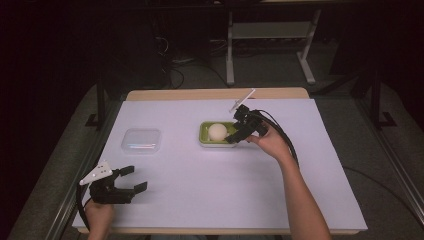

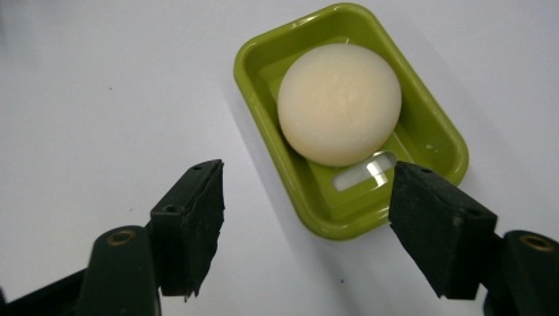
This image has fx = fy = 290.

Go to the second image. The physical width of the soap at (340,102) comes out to 0.066 metres.
